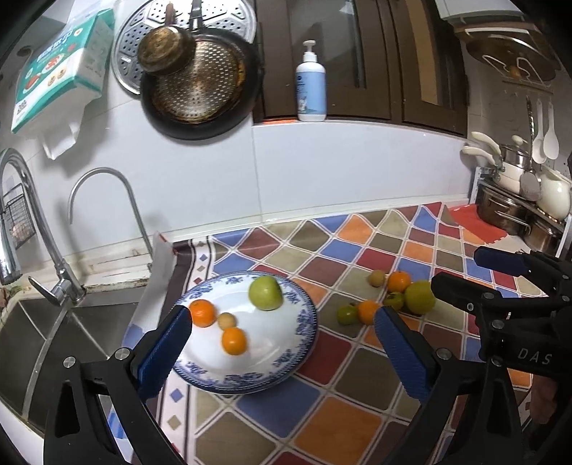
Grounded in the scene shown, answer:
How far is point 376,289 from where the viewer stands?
1.091 feet

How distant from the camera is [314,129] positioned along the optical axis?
41.8cm

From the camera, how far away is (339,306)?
1.015ft

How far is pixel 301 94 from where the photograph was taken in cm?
39.4

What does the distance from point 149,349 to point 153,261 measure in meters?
0.33

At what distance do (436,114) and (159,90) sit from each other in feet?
2.44

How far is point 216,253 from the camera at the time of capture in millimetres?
454

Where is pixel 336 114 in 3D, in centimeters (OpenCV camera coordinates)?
(12.1, -28.6, 47.2)

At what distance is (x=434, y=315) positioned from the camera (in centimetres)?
26.5

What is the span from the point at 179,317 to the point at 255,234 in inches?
14.49

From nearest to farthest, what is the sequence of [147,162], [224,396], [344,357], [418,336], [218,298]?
[418,336] < [224,396] < [344,357] < [218,298] < [147,162]

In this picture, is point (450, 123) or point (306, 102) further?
point (450, 123)

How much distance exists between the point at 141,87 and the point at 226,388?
1.594 feet

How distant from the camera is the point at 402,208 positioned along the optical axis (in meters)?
0.52

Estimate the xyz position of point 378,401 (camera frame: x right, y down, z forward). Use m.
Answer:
(0.101, 0.180, 0.172)

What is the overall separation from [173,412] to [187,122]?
0.43 meters

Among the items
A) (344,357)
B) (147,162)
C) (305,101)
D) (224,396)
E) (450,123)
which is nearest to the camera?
(224,396)

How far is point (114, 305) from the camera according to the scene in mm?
342

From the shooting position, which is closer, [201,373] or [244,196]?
[201,373]

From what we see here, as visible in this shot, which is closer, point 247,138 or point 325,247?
point 247,138

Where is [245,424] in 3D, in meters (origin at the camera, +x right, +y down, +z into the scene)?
(-0.041, 0.195, 0.161)

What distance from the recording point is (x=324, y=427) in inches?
6.10

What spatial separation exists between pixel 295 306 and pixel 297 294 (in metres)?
0.02
